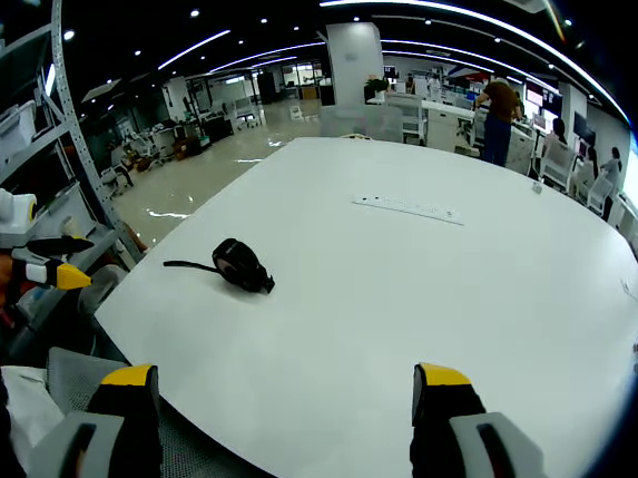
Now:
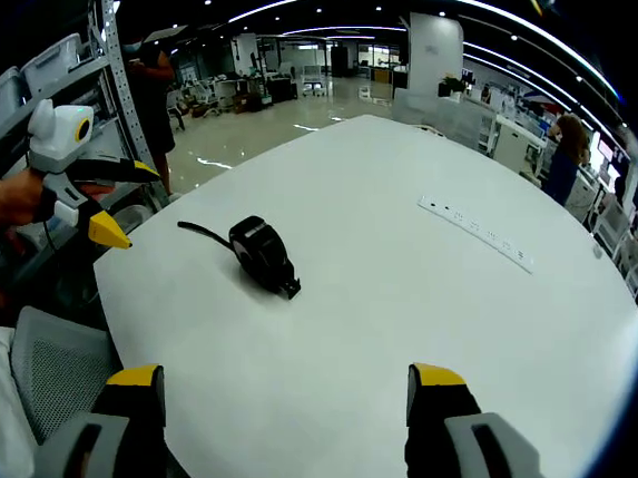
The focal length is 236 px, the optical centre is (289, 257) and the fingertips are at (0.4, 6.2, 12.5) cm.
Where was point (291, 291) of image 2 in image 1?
[268, 287]
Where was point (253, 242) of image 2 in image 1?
[232, 256]
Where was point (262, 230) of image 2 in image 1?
[236, 245]
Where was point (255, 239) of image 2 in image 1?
[233, 253]
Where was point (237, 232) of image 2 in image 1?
[219, 252]
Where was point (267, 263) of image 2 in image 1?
[247, 268]
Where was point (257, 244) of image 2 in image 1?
[236, 257]
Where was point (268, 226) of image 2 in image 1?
[240, 242]
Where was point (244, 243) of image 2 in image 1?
[226, 258]
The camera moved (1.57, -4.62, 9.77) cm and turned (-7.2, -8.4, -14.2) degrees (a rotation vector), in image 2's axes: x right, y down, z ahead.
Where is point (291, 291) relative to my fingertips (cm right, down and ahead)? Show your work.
Same point in image 1: (268, 287)
Lens distortion: small
Corrected for the turn = (268, 287) rotated by (7.2, 8.4, 14.2) degrees = (299, 256)
Disparity in y = 256 - 291 = -35 px
Pixels from centre = 256 - 257 = -1 px
Depth = (focal length * move down - pixels from centre * move ahead) / disparity = (236 * (-4.62) - (-1) * 9.77) / (-35) = (-1090.32 - (-9.77)) / (-35) = -1080.55 / (-35) = 30.9 cm
Right of the camera = (x - centre x) * depth / focal length = (291 - 289) * 30.9 / 236 = 0.3 cm
Down from the camera = (y - centre y) * depth / focal length = (291 - 257) * 30.9 / 236 = 4.5 cm
From the fingertips = (right, down, depth) - fingertips = (0.3, 4.5, 30.9) - (0.4, 6.2, 12.5) = (-0.1, -1.7, 18.4) cm
Would the fingertips close on that exact spot? no
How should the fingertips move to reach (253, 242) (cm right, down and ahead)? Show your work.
Same point in image 1: (232, 256)
Lens distortion: small
Corrected for the turn = (232, 256) rotated by (7.2, 8.4, 14.2) degrees = (272, 217)
Disparity in y = 217 - 242 = -25 px
Pixels from centre = 217 - 257 = -40 px
Depth = (focal length * move down - pixels from centre * move ahead) / disparity = (236 * (-4.62) - (-40) * 9.77) / (-25) = (-1090.32 - (-390.8)) / (-25) = -699.52 / (-25) = 28.0 cm
Right of the camera = (x - centre x) * depth / focal length = (253 - 289) * 28.0 / 236 = -4.3 cm
Down from the camera = (y - centre y) * depth / focal length = (242 - 257) * 28.0 / 236 = -1.8 cm
From the fingertips = (right, down, depth) - fingertips = (-4.3, -1.8, 28.0) - (0.4, 6.2, 12.5) = (-4.7, -8.0, 15.5) cm
Would the fingertips close on that exact spot? no
